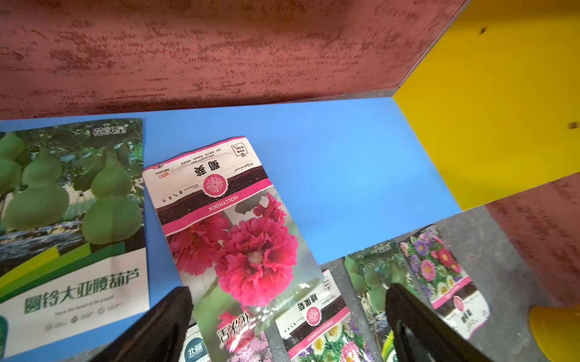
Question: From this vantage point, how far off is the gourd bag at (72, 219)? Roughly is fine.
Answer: 167mm

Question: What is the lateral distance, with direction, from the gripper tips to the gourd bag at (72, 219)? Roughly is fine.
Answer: 177mm left

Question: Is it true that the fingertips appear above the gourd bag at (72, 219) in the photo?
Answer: no

